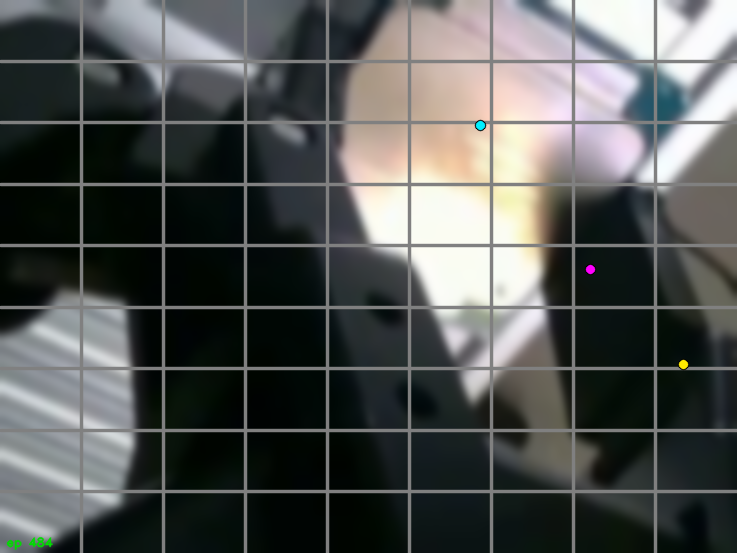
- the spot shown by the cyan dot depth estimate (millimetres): 139
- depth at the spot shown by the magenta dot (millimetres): 146
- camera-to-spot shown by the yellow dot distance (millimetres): 123
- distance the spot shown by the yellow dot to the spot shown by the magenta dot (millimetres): 27
